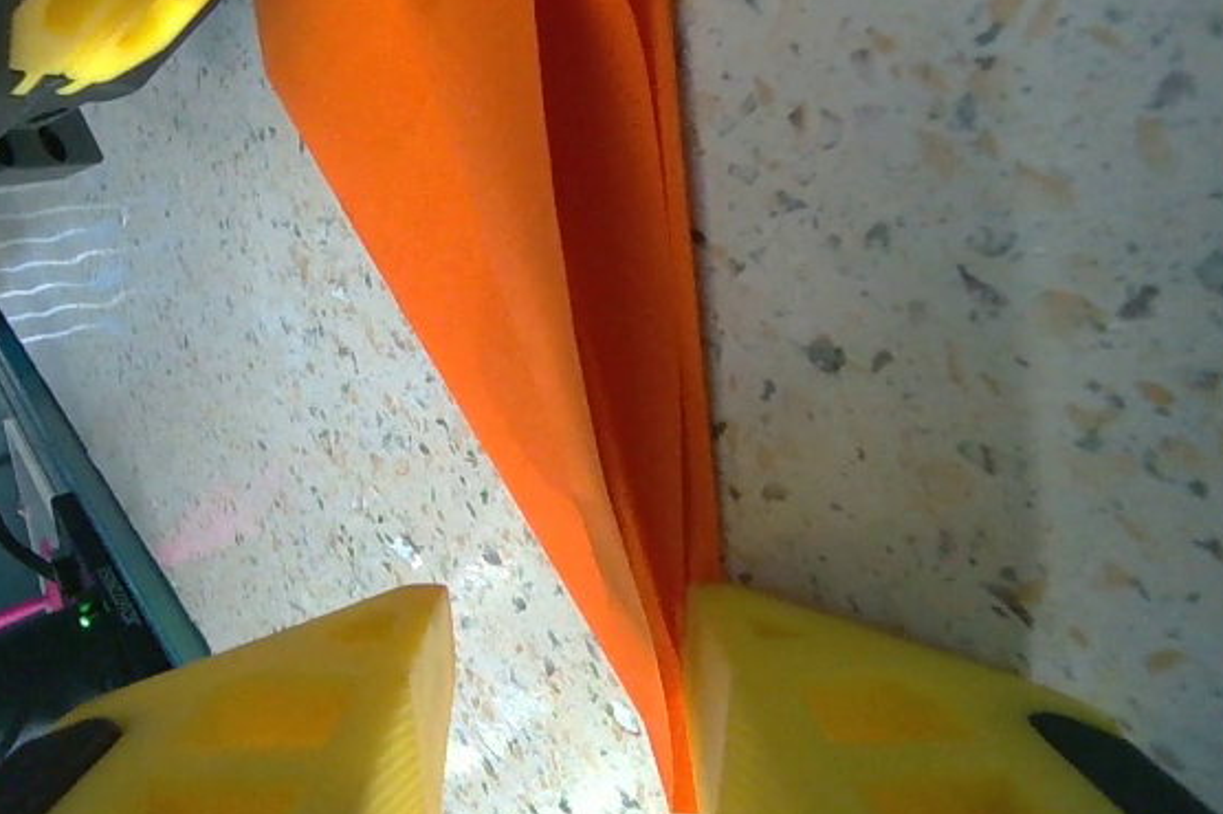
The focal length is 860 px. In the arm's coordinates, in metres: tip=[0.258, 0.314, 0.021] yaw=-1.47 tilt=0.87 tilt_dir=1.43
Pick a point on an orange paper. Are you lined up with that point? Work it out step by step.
Orange paper: at (467, 14)
Where the gripper would land, going straight down: (630, 593)
Offset right in the picture ≈ -0.024 m
Offset up in the picture ≈ 0.065 m
Picture right, in the arm's axes = (cos(yaw), sin(yaw)) = (cos(-1.47), sin(-1.47)) = (0.101, -0.995)
Picture up, in the arm's axes = (-sin(yaw), cos(yaw)) = (0.995, 0.101)
Move = offset right * picture right + offset up * picture up = -0.024 * (0.101, -0.995) + 0.065 * (0.995, 0.101) = (0.062, 0.030) m
Goal = tip + move = (0.258, 0.314) + (0.062, 0.030) = (0.320, 0.344) m
Distance to move = sqrt(0.062^2 + 0.030^2) = 0.069 m
Lined up (within 0.02 m)? 0.069 >= 0.02, so no
